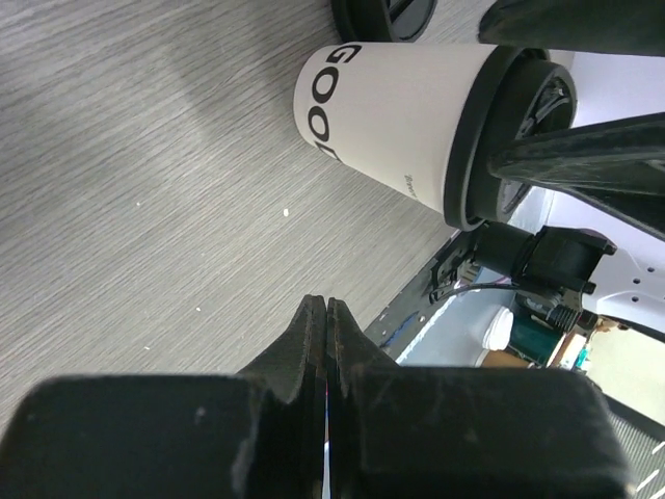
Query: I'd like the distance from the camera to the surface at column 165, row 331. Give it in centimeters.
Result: Approx. 23.2 cm.
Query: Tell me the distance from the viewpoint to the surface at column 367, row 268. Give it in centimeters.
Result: Approx. 37.1 cm.
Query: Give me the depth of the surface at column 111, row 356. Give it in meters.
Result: Approx. 0.212 m.
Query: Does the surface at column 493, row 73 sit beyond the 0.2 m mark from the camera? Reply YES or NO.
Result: NO.
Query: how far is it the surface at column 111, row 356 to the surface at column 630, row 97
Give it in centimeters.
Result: Approx. 73.4 cm.
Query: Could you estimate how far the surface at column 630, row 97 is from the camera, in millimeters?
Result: Approx. 598 mm.
